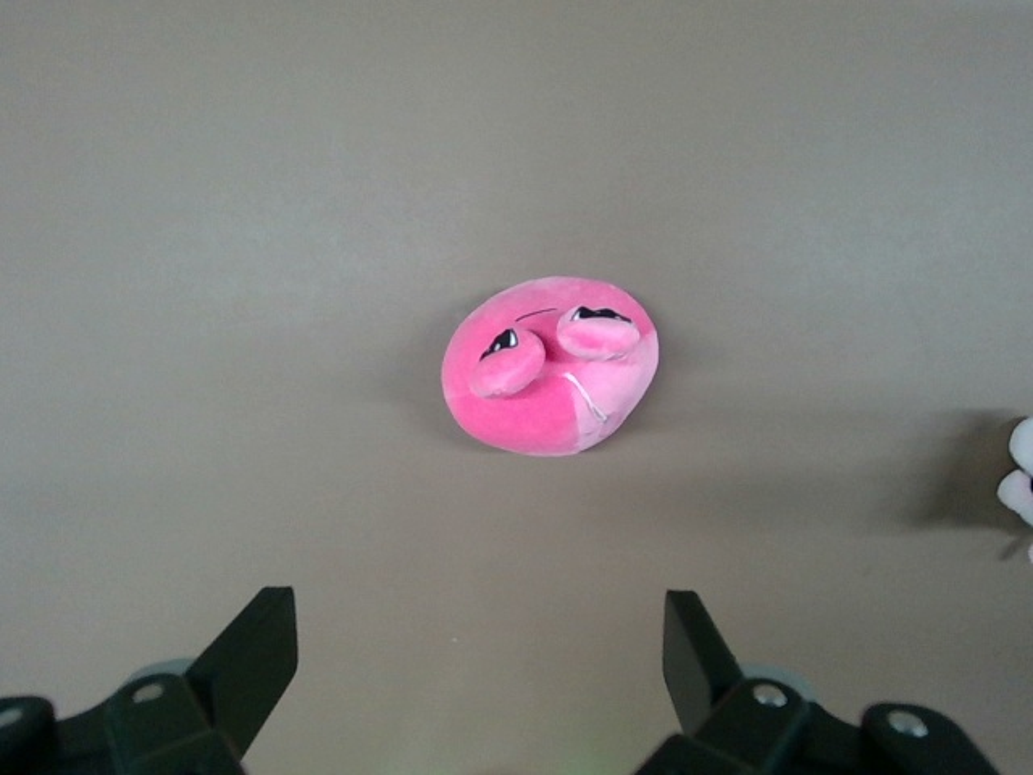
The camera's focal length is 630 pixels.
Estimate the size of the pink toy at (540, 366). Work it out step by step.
Real span ≈ 18.1 cm
Opposite edges: (443, 366), (656, 366)
Span in the image = 656 − 443 = 213 px
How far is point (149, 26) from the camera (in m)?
0.589
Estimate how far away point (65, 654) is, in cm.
65.4
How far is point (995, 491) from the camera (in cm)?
60.9
